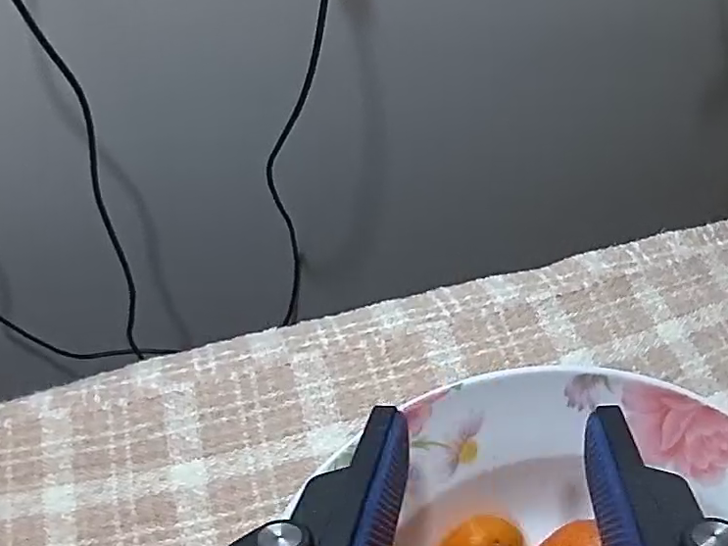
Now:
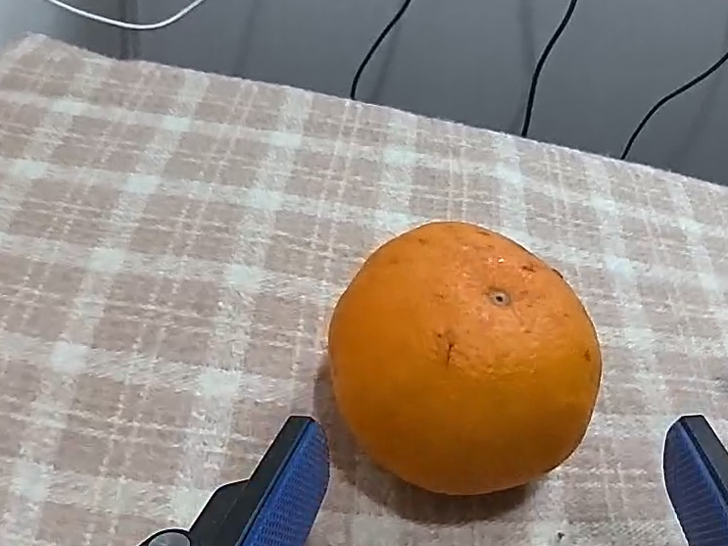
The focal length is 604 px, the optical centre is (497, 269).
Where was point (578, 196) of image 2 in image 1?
[23, 497]
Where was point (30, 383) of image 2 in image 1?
out of view
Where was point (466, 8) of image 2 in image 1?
[14, 154]
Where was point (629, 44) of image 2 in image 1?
[216, 95]
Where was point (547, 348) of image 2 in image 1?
out of view
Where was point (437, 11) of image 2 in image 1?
out of view
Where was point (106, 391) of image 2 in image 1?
out of view
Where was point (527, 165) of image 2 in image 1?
out of view
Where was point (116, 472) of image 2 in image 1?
out of view
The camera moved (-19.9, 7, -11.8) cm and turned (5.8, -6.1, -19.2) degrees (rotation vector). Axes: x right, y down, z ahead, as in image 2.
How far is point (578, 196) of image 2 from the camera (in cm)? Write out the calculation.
In image 1: (23, 497)
Lens distortion: too large to triangulate
Depth by eye ≈ 27.4 cm
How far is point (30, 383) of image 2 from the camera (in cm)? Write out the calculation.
In image 1: out of view, so can't triangulate
Depth by eye ≈ 13.1 cm
